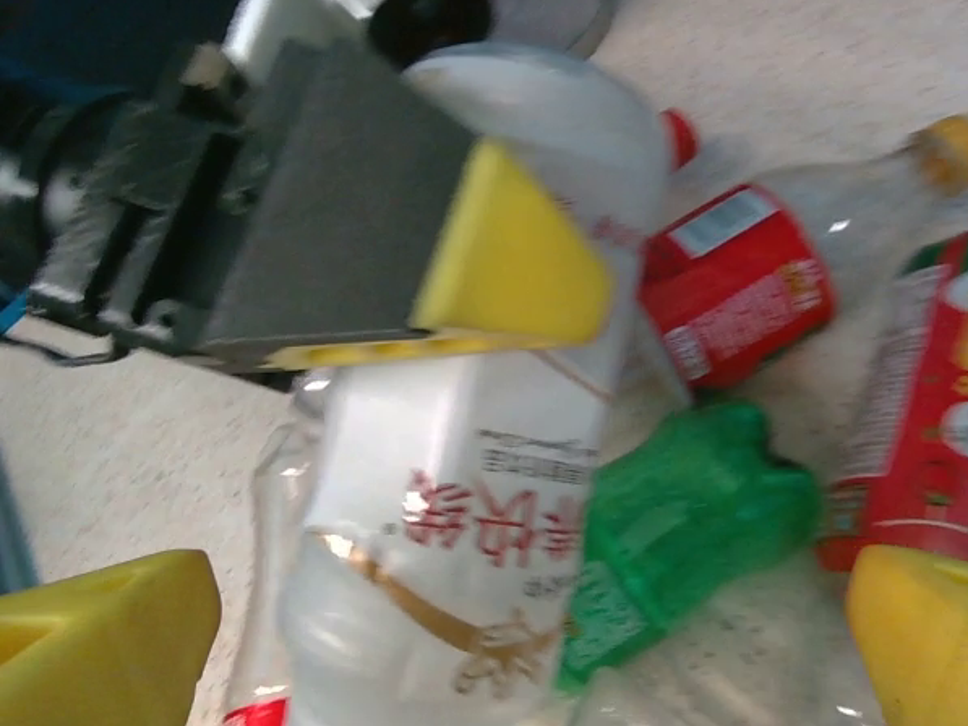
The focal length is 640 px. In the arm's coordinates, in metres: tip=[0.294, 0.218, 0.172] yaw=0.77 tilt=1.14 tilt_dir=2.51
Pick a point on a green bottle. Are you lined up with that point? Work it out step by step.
Green bottle: at (693, 511)
Going straight down, the gripper lands at: (697, 719)
Error right in the image ≈ 0.015 m
Error up in the image ≈ 0.051 m
Image right, in the arm's axes = (cos(yaw), sin(yaw)) = (cos(0.77), sin(0.77)) = (0.718, 0.696)
Image up, in the arm's axes = (-sin(yaw), cos(yaw)) = (-0.696, 0.718)
Move = error right × image right + error up × image up = 0.015 × (0.718, 0.696) + 0.051 × (-0.696, 0.718) = (-0.025, 0.047) m
New position = tip + move = (0.294, 0.218) + (-0.025, 0.047) = (0.269, 0.265) m
Distance to move = √((-0.025)² + 0.047²) = 0.053 m
Lined up (within 0.02 m)? 0.053 ≥ 0.02, so no
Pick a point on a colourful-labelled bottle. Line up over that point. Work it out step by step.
Colourful-labelled bottle: at (754, 271)
Going straight down, the gripper lands at: (697, 719)
Error right in the image ≈ 0.052 m
Error up in the image ≈ 0.130 m
Image right, in the arm's axes = (cos(yaw), sin(yaw)) = (cos(0.77), sin(0.77)) = (0.718, 0.696)
Image up, in the arm's axes = (-sin(yaw), cos(yaw)) = (-0.696, 0.718)
Move = error right × image right + error up × image up = 0.052 × (0.718, 0.696) + 0.130 × (-0.696, 0.718) = (-0.053, 0.130) m
New position = tip + move = (0.294, 0.218) + (-0.053, 0.130) = (0.241, 0.348) m
Distance to move = √((-0.053)² + 0.130²) = 0.140 m
Already lined up (within 0.02 m)? 0.140 ≥ 0.02, so no
